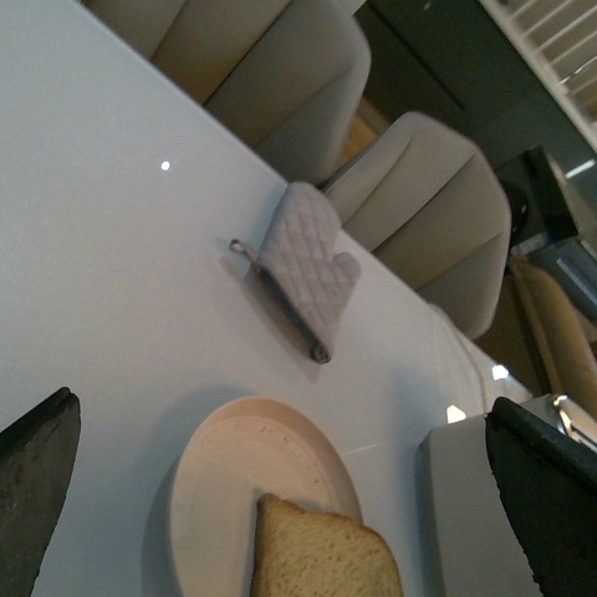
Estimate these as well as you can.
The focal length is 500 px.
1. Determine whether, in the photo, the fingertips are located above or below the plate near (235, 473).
Above.
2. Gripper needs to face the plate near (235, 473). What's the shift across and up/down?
0.7 centimeters to the left, 26.7 centimeters down.
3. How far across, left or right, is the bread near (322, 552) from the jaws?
6.5 centimeters to the right.
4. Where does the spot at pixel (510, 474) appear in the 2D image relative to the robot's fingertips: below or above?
Below.
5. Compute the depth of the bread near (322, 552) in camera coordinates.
40.7 centimeters.
